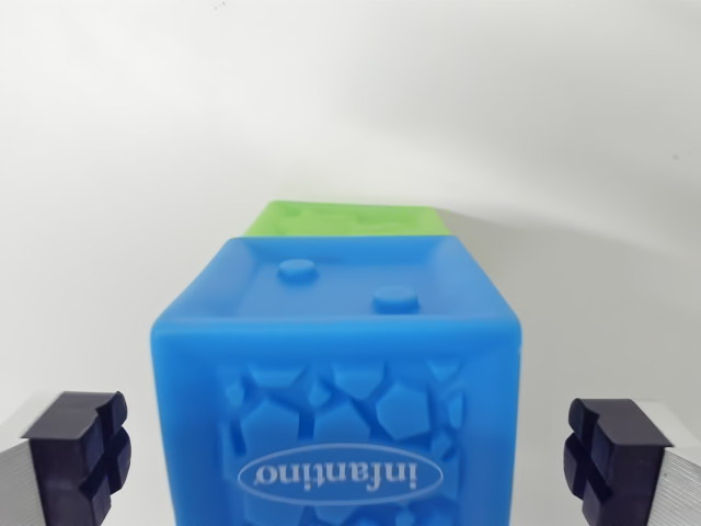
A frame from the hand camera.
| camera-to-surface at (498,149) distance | 0.17m |
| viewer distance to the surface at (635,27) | 0.16m |
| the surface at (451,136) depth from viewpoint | 0.17m |
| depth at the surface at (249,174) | 0.17m |
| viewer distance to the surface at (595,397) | 0.20m |
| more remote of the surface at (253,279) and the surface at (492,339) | The surface at (253,279) |
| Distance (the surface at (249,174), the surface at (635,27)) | 0.12m |
